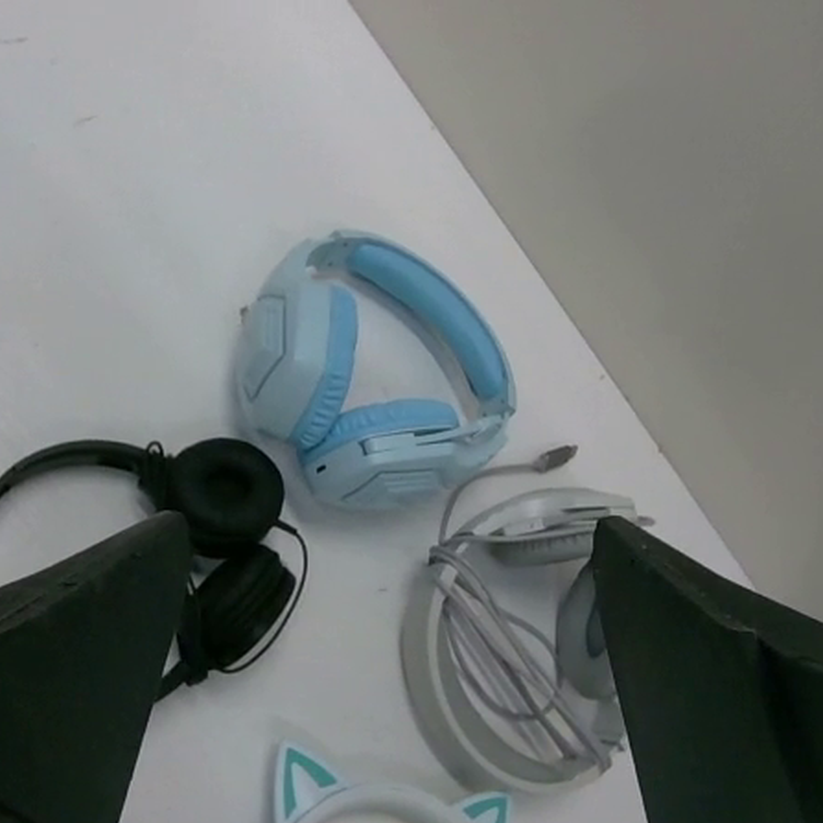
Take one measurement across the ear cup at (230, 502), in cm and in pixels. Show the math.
Real span ≈ 6.6 cm
Edge pixels: (187, 449), (260, 538)
Span in the image = √((260 − 187)² + (538 − 449)²) = 115 px
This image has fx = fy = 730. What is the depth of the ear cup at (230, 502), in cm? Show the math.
Distance from the camera = focal length × real span / span in the image = 730 × 6.6 / 115 = 41.9 cm
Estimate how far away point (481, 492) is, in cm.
57.9
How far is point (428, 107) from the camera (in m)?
0.681
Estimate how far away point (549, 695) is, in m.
0.528
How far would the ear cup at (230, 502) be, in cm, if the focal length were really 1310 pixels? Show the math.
Distance from the camera = focal length × real span / span in the image = 1310 × 6.6 / 115 = 75.2 cm
